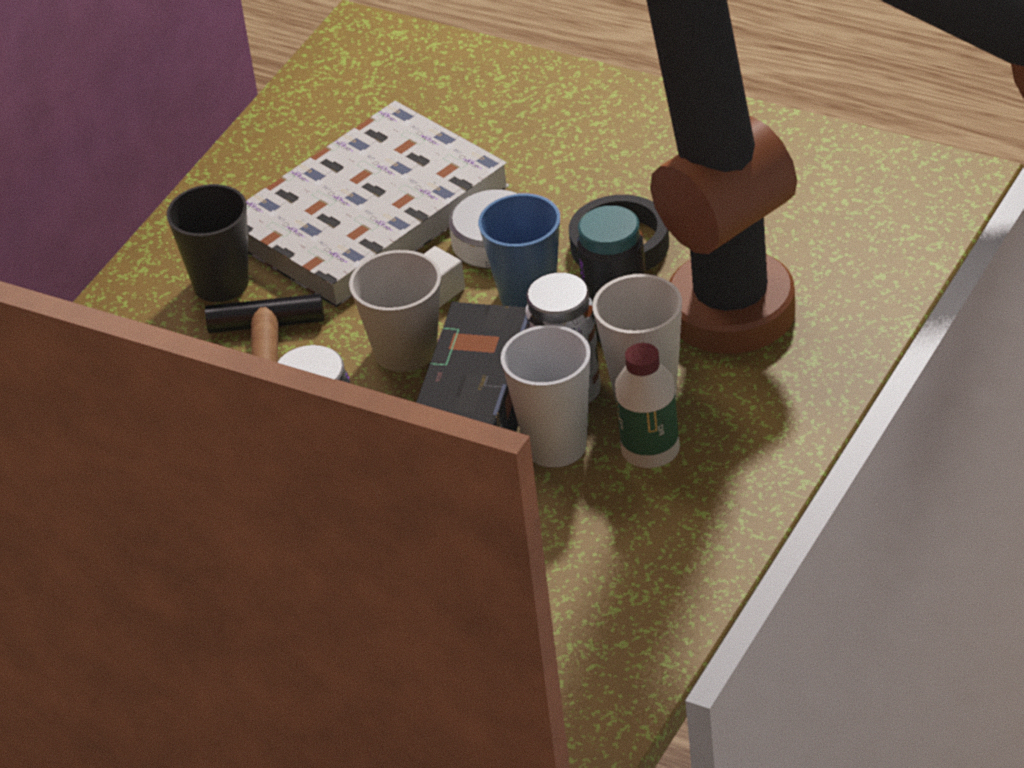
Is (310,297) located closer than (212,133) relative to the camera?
Yes

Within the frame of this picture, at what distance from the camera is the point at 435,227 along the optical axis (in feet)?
11.081

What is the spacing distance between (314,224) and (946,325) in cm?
75.2

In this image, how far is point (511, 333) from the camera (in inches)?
124.53

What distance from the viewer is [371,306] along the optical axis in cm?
317.9

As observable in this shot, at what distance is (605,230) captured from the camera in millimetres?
3167

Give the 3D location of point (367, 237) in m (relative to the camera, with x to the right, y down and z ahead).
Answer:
(-0.139, -0.141, 3.346)

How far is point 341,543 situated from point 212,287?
2.516 feet

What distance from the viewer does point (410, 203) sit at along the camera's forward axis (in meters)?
3.378

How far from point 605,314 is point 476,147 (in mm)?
361

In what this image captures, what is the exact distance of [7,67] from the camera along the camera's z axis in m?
3.412

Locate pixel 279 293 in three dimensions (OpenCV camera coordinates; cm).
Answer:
(-22.4, -8.7, 334.1)

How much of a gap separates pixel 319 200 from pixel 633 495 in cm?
50.8

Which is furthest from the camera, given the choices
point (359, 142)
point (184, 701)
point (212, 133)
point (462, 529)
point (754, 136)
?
point (212, 133)

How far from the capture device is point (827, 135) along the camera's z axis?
3443 millimetres

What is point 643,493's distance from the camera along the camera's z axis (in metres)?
3.090

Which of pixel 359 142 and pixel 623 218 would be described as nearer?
pixel 623 218
